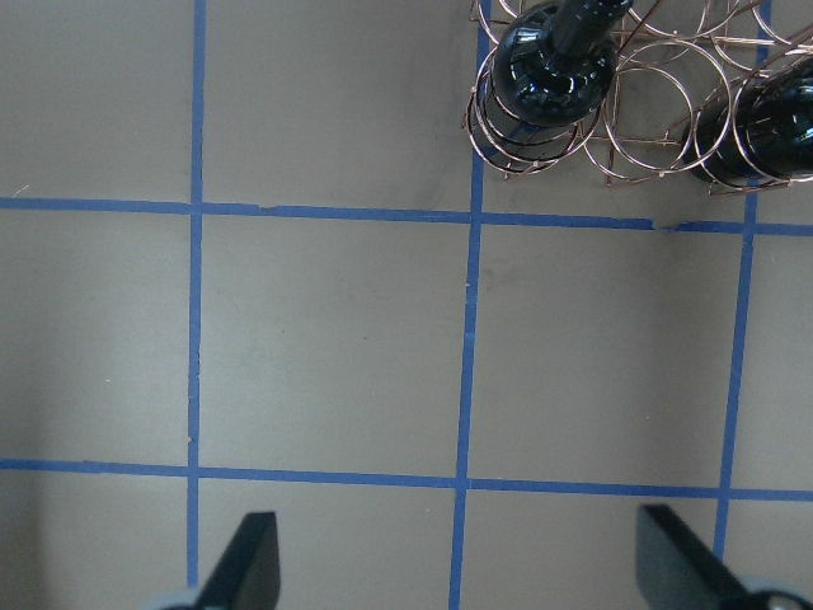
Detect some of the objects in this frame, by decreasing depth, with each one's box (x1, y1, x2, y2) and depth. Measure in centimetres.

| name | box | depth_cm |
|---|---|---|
| black wine bottle | [692, 57, 813, 184] | 36.8 |
| black wine bottle | [492, 0, 634, 128] | 32.4 |

